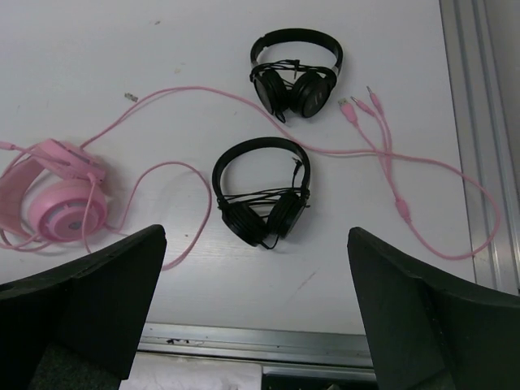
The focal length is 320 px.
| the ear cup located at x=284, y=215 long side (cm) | 6 |
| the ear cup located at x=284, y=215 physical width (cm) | 4 |
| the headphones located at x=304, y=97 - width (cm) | 14 |
